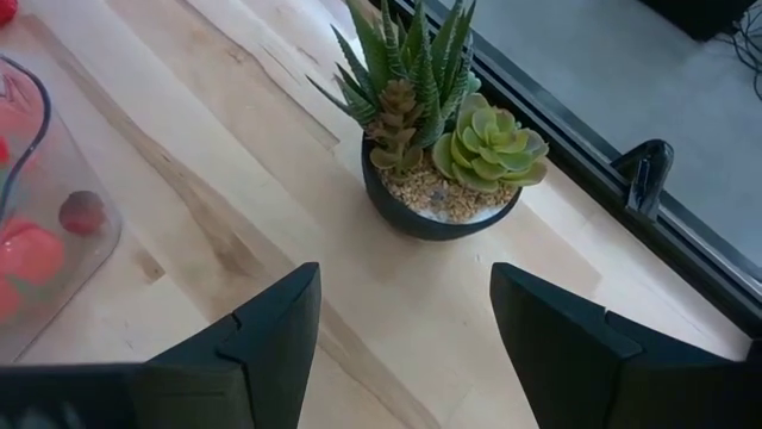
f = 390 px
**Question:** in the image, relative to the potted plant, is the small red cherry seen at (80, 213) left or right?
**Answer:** Left

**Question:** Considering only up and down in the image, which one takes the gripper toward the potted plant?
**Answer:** Up

